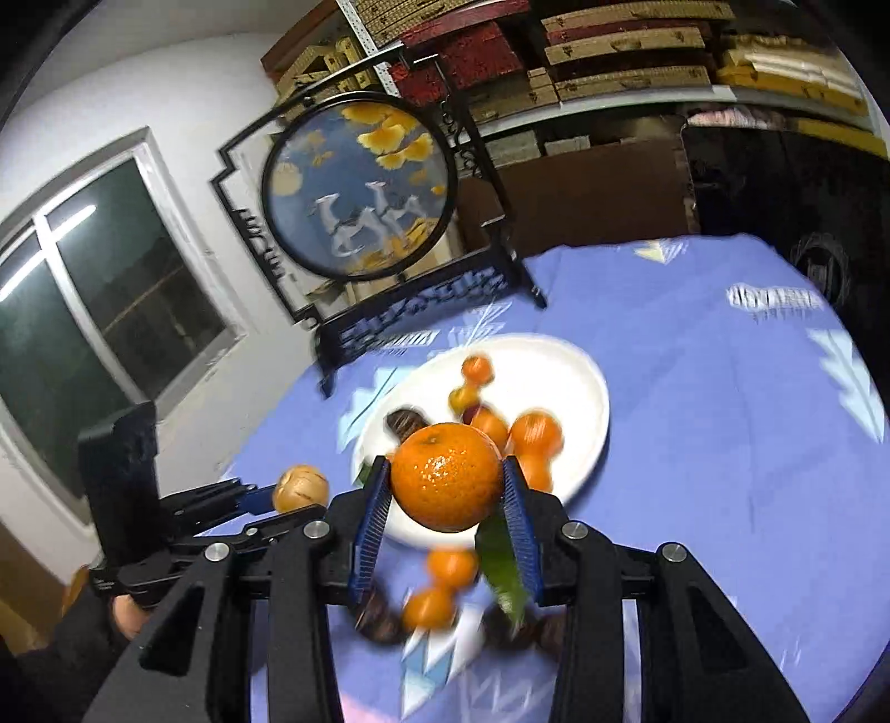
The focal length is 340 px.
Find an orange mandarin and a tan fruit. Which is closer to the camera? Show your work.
Orange mandarin: pixel (446, 476), depth: about 10.9 cm
Tan fruit: pixel (299, 488), depth: about 18.6 cm
Depths: 10.9 < 18.6
Closer to the camera: orange mandarin
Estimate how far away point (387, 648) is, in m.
0.204
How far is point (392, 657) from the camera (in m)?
0.197
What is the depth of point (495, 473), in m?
0.115
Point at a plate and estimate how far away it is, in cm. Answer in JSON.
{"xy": [584, 390], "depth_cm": 30.5}
